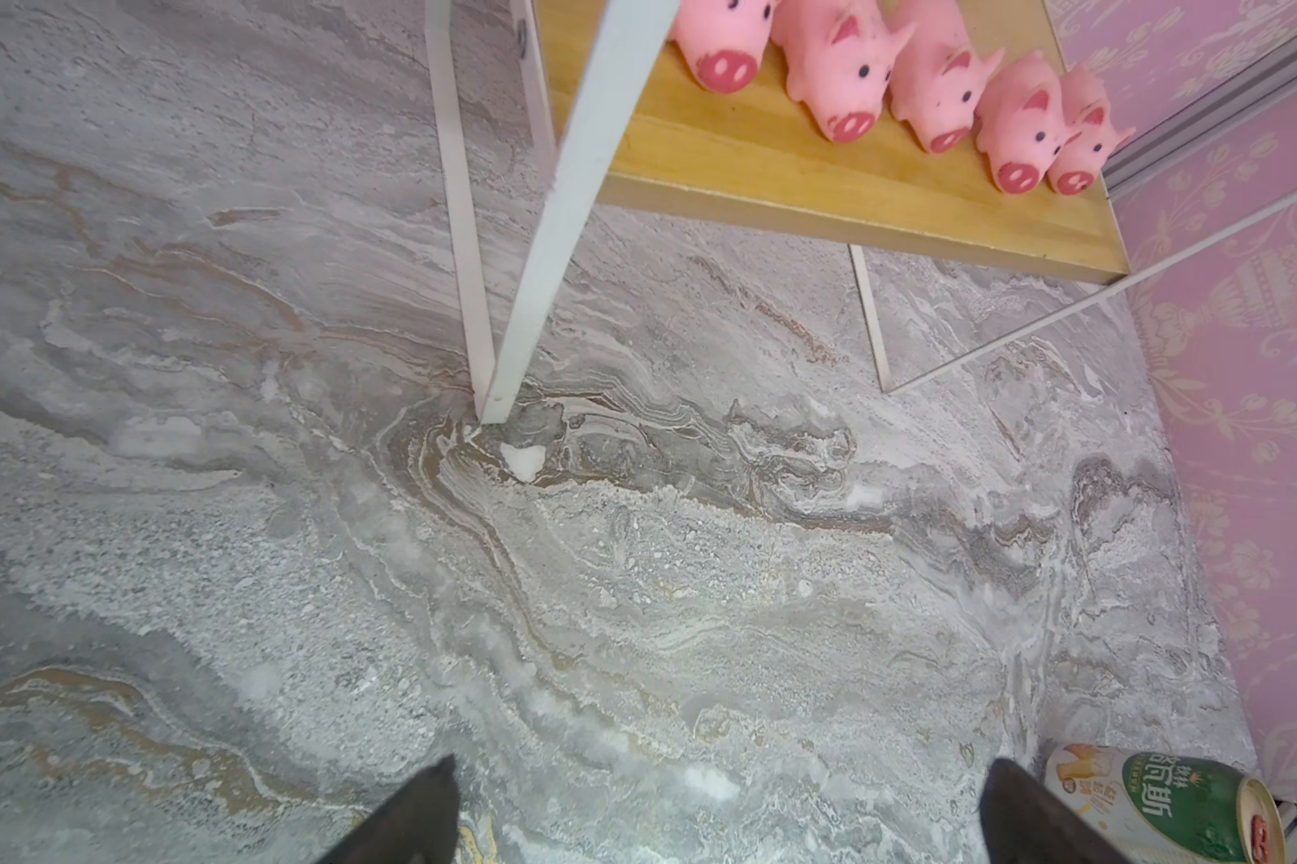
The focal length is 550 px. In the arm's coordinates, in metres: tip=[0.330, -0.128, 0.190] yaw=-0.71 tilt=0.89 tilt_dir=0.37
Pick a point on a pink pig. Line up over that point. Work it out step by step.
Pink pig: at (836, 42)
Spot straight below the gripper: (517, 703)
Gap right in the picture ≈ 0.033 m
Gap up in the picture ≈ 0.175 m
Picture right, in the arm's axes = (cos(yaw), sin(yaw)) = (cos(-0.71), sin(-0.71)) = (0.758, -0.652)
Picture up, in the arm's axes = (-sin(yaw), cos(yaw)) = (0.652, 0.758)
Move = gap right × picture right + gap up × picture up = 0.033 × (0.758, -0.652) + 0.175 × (0.652, 0.758) = (0.139, 0.111) m
Goal = tip + move = (0.330, -0.128) + (0.139, 0.111) = (0.469, -0.017) m
Length of the move = √(0.139² + 0.111²) = 0.178 m
Lined up to begin with (within 0.02 m)? 0.178 ≥ 0.02, so no
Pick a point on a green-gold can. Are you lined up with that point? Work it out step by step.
Green-gold can: at (1183, 814)
Spot straight below the gripper: (517, 703)
Gap right in the picture ≈ 0.371 m
Gap up in the picture ≈ -0.068 m
Picture right, in the arm's axes = (cos(yaw), sin(yaw)) = (cos(-0.71), sin(-0.71)) = (0.758, -0.652)
Picture up, in the arm's axes = (-sin(yaw), cos(yaw)) = (0.652, 0.758)
Move = gap right × picture right + gap up × picture up = 0.371 × (0.758, -0.652) + (-0.068) × (0.652, 0.758) = (0.237, -0.293) m
Goal = tip + move = (0.330, -0.128) + (0.237, -0.293) = (0.567, -0.421) m
Length of the move = √(0.237² + (-0.293)²) = 0.377 m
Lined up (within 0.02 m)? 0.377 ≥ 0.02, so no
